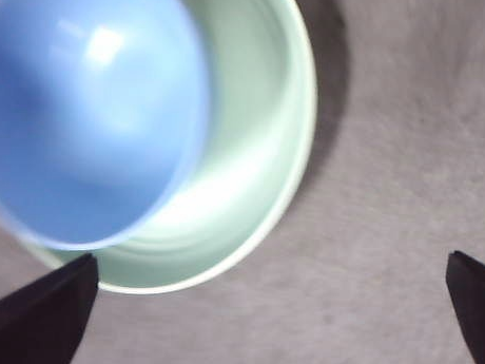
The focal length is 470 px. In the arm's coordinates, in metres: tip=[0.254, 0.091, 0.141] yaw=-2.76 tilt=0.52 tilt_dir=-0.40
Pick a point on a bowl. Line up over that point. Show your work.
Bowl: pixel (75, 98)
Where the gripper would land: (362, 212)
Offset right in the image ≈ -0.163 m
Offset up in the image ≈ 0.058 m
Image right, in the arm's axes = (cos(yaw), sin(yaw)) = (cos(-2.76), sin(-2.76)) = (-0.928, -0.372)
Image up, in the arm's axes = (-sin(yaw), cos(yaw)) = (0.372, -0.928)
Move = offset right × image right + offset up × image up = -0.163 × (-0.928, -0.372) + 0.058 × (0.372, -0.928) = (0.173, 0.007) m
Target = tip + move = (0.254, 0.091) + (0.173, 0.007) = (0.427, 0.098) m
Distance to move = √(0.173² + 0.007²) = 0.173 m
Already lined up (within 0.02 m)? 0.173 ≥ 0.02, so no
